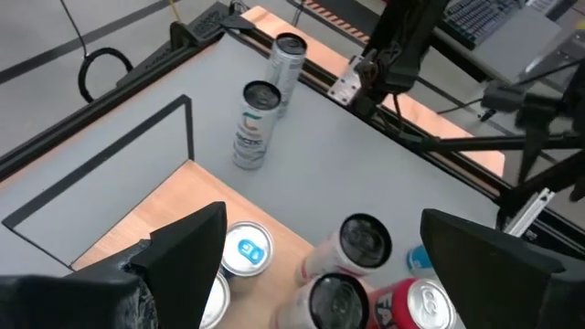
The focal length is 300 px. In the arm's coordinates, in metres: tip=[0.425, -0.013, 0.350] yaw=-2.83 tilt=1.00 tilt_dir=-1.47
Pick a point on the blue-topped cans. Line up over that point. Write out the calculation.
Blue-topped cans: pixel (248, 251)
Where the gripper would land: below the picture
Error right in the picture ≈ -0.002 m
Error up in the picture ≈ 0.044 m
Picture right, in the arm's axes = (cos(yaw), sin(yaw)) = (cos(-2.83), sin(-2.83)) = (-0.952, -0.307)
Picture up, in the arm's axes = (-sin(yaw), cos(yaw)) = (0.307, -0.952)
Move = error right × picture right + error up × picture up = -0.002 × (-0.952, -0.307) + 0.044 × (0.307, -0.952) = (0.015, -0.041) m
Goal = tip + move = (0.425, -0.013) + (0.015, -0.041) = (0.440, -0.054) m
Length of the move = √(0.015² + (-0.041)²) = 0.044 m
Lined up already (within 0.02 m)? 0.044 ≥ 0.02, so no
